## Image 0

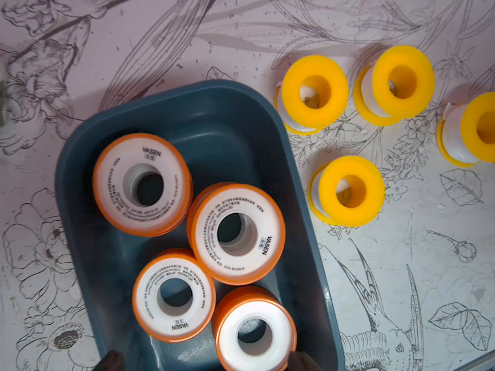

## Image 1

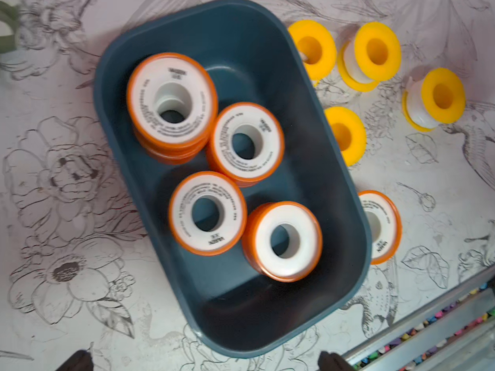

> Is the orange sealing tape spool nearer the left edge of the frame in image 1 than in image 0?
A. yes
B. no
B.
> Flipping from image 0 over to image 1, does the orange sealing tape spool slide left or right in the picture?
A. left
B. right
B.
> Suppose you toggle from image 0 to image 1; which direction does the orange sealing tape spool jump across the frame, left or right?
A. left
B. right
B.
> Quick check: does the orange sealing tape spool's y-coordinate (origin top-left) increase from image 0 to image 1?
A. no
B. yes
B.
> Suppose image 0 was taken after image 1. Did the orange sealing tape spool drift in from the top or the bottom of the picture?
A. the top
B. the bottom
B.
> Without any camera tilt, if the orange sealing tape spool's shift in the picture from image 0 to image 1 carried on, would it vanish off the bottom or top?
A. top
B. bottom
B.
